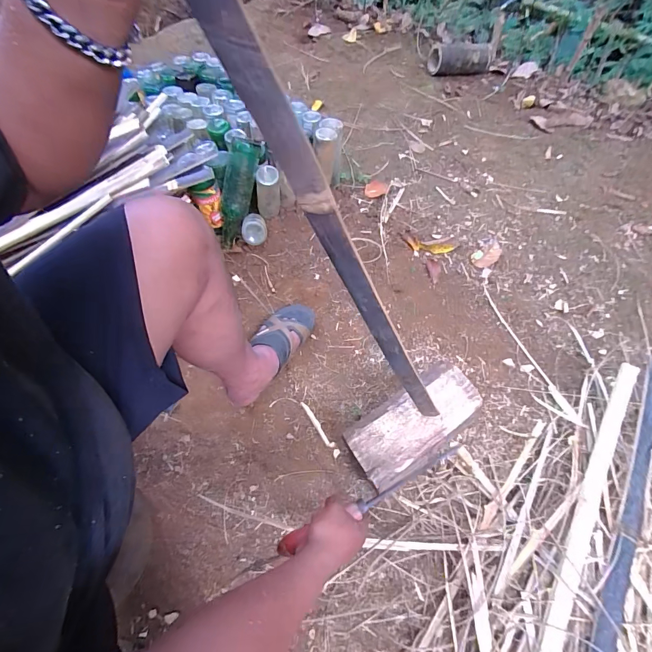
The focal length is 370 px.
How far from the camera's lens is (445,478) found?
29.14 inches

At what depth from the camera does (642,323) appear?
0.931 meters

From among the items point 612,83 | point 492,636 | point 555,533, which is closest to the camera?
point 492,636

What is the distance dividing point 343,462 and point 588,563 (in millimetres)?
456

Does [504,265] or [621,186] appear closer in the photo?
[504,265]

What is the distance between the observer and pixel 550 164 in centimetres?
126.2

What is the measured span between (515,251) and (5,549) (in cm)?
115.9

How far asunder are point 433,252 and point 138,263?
809mm

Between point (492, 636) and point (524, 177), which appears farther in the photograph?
point (524, 177)

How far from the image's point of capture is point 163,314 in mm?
464

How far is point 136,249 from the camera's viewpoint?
1.354 feet

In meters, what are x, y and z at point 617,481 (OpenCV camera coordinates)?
(0.558, 0.298, 0.708)

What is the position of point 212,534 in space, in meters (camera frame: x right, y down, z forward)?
(-0.216, 0.397, 0.704)

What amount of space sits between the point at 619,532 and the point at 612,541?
21mm

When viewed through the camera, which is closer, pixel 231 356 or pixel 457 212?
pixel 231 356

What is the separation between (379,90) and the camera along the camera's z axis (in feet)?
4.895

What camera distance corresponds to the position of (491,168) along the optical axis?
1249 mm

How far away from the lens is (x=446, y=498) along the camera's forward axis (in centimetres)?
72.6

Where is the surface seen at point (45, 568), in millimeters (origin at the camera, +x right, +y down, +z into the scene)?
(-159, 137, 210)

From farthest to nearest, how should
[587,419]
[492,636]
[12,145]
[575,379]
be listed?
[575,379] > [587,419] > [492,636] > [12,145]

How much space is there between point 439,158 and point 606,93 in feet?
2.886

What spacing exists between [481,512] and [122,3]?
851 millimetres

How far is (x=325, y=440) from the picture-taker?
0.796m
